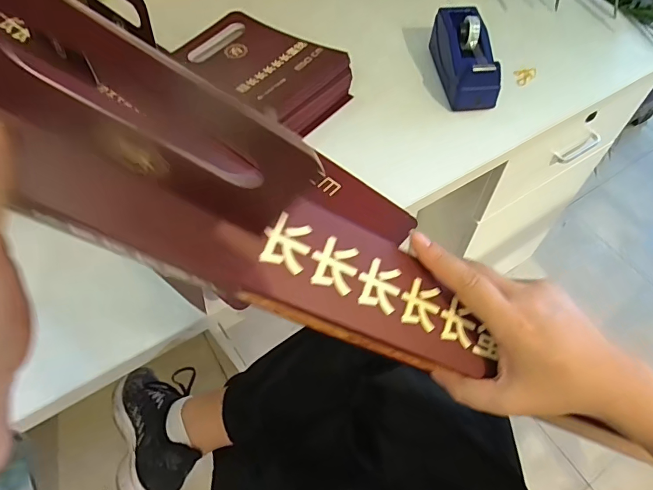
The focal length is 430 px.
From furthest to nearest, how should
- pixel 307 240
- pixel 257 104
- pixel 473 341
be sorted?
pixel 257 104, pixel 473 341, pixel 307 240

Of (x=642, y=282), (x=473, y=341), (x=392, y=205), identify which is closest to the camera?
(x=473, y=341)

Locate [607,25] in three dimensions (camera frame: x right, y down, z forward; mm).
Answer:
(468, -365, 674)

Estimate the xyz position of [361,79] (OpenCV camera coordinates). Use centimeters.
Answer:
(6.1, -27.7, 72.0)

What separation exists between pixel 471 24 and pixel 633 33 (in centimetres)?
32.8

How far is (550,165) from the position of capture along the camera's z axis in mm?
703

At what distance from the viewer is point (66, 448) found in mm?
1096

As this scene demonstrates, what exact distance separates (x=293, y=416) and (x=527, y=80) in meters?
0.58

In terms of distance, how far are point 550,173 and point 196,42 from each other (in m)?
0.59

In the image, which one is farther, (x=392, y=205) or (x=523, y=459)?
(x=523, y=459)

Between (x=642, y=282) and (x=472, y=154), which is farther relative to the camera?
(x=642, y=282)

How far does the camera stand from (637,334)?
123.2cm

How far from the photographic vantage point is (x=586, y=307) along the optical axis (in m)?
1.31

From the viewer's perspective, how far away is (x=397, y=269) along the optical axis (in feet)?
0.90

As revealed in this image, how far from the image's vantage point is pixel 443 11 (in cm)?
59.5

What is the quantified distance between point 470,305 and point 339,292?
0.278 feet

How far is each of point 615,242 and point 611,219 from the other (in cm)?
8.1

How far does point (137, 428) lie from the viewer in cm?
65.0

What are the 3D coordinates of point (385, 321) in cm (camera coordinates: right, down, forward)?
(3.8, 4.8, 26.7)

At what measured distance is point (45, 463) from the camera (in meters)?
1.08

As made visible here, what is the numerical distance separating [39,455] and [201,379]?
377 mm

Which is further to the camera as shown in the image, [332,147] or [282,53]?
[332,147]

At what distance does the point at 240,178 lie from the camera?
7.72 inches
